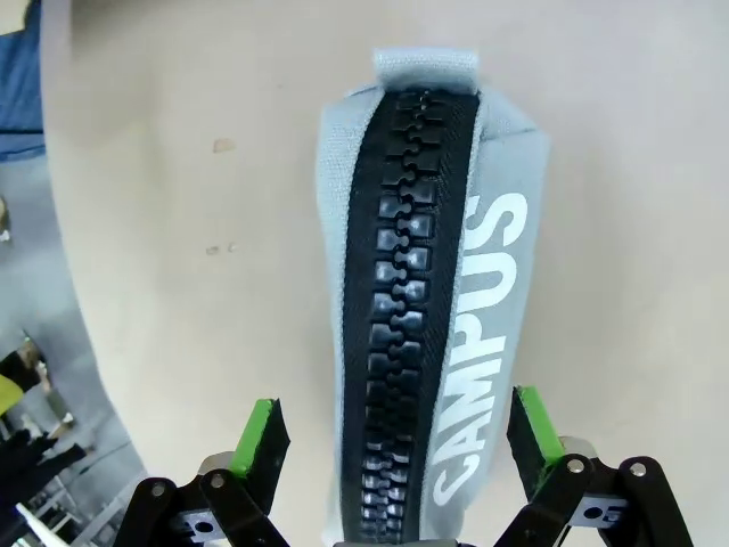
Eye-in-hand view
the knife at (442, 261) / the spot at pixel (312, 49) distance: no knife in this image
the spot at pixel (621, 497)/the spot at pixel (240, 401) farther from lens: the spot at pixel (240, 401)
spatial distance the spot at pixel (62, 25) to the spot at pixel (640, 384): 18 in
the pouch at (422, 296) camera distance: 4 in
